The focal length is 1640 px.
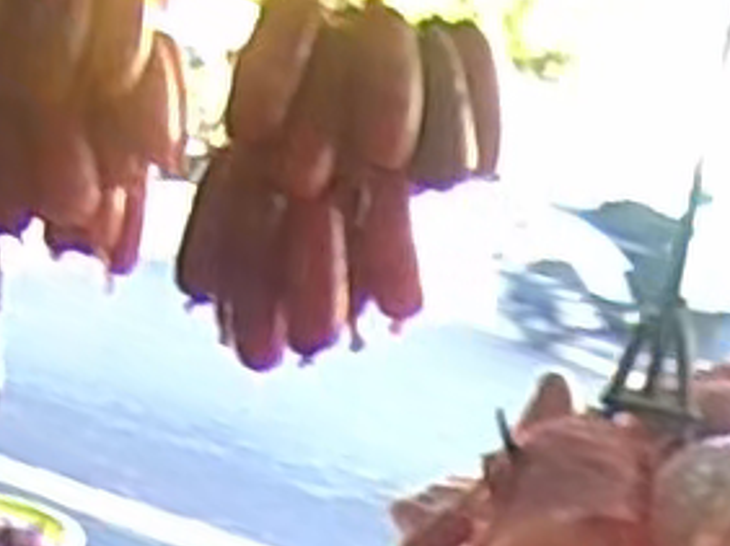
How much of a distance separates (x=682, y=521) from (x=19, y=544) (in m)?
1.443

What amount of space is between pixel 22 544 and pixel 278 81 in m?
1.332

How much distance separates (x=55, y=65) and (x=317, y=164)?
0.162m

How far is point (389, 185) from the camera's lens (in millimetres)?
719

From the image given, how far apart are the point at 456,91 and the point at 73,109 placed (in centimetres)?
19.5

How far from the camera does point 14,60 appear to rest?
79.4 centimetres

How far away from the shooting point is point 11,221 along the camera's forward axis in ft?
2.700

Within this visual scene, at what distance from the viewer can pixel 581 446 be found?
0.601 metres

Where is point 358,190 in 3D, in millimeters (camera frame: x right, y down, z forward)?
(-3, -35, 713)

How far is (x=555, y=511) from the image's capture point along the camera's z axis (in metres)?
0.570

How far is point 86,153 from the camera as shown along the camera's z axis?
81.3 centimetres

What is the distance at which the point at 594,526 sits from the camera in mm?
570

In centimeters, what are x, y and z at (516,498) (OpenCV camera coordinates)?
(5.6, 8.3, 60.0)

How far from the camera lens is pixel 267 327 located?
733mm

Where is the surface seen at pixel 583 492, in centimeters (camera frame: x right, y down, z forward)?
(7.7, 7.7, 57.5)

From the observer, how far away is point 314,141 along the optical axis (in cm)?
69.2

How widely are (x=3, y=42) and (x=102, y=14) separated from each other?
5.5 cm

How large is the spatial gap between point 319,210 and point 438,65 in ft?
0.262
